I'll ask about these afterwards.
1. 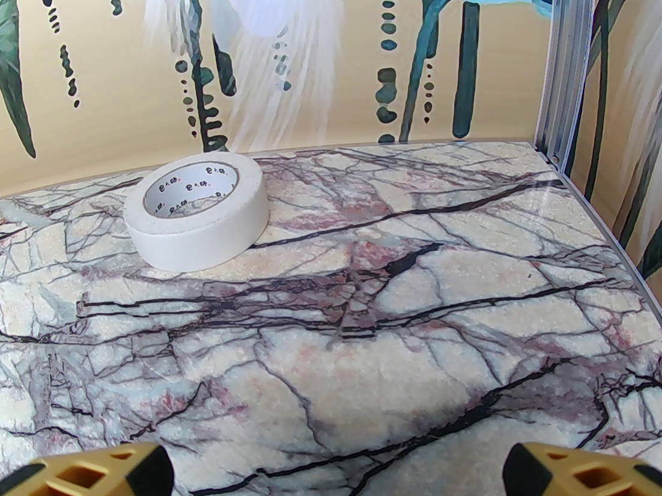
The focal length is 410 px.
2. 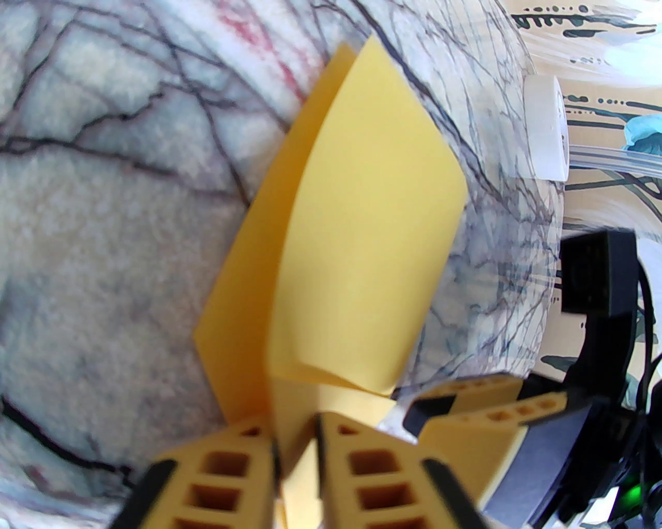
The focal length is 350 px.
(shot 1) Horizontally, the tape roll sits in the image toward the left.
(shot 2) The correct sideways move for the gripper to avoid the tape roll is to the left.
